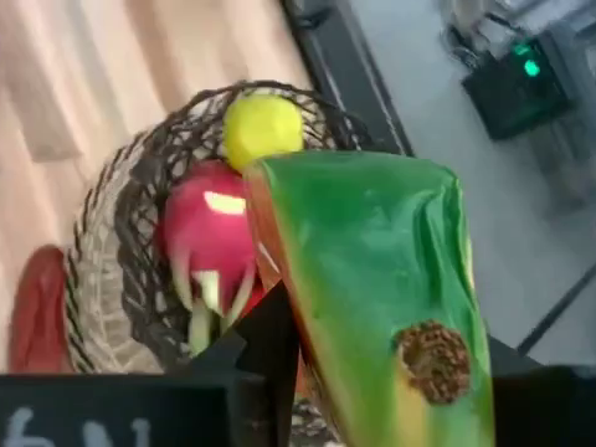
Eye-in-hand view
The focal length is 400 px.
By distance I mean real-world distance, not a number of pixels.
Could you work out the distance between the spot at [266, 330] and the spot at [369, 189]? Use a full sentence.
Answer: The direct distance between the spot at [266, 330] and the spot at [369, 189] works out to 3.6 centimeters.
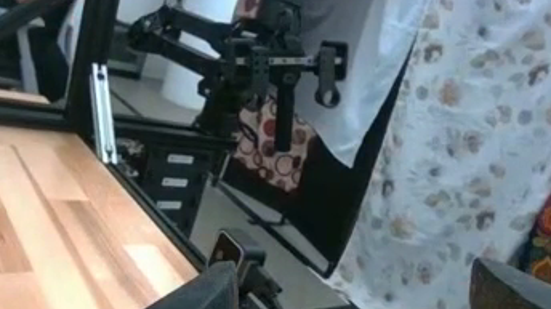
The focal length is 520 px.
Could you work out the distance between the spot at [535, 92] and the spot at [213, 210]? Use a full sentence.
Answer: The direct distance between the spot at [535, 92] and the spot at [213, 210] works out to 186.0 centimeters.
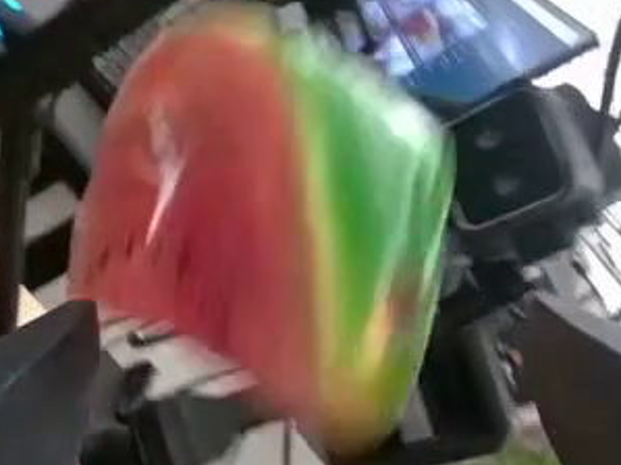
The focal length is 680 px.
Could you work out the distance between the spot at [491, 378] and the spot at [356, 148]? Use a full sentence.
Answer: The direct distance between the spot at [491, 378] and the spot at [356, 148] works out to 11.9 centimeters.
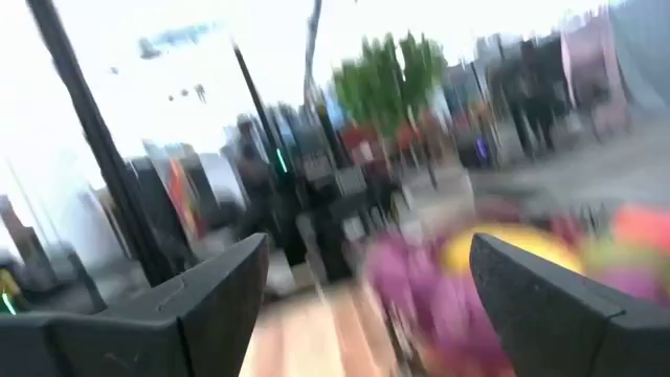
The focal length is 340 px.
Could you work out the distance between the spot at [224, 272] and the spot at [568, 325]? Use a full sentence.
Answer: The direct distance between the spot at [224, 272] and the spot at [568, 325] works out to 7.2 centimeters.
